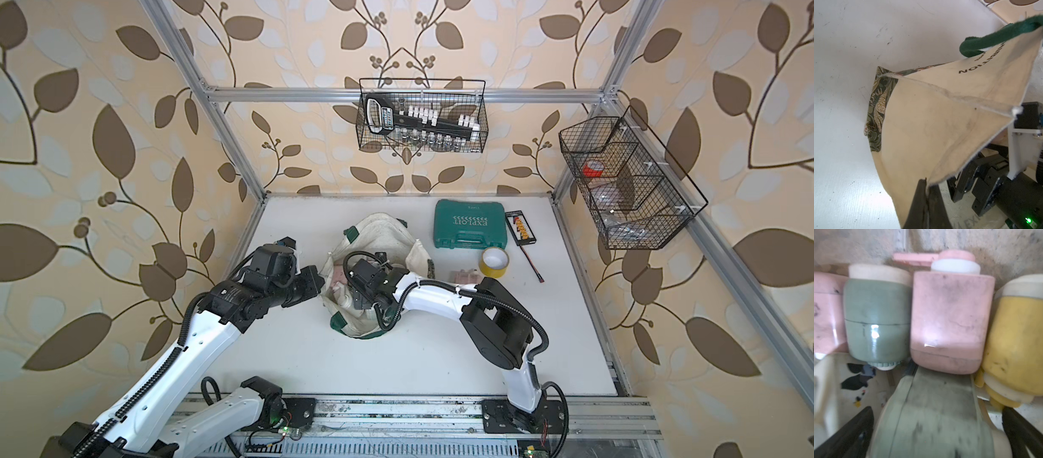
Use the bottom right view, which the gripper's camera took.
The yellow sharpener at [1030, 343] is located eight centimetres from the end effector's fingertips.
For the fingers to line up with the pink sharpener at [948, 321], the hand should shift one centimetre right.
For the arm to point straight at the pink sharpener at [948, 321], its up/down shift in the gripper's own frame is six centimetres up.
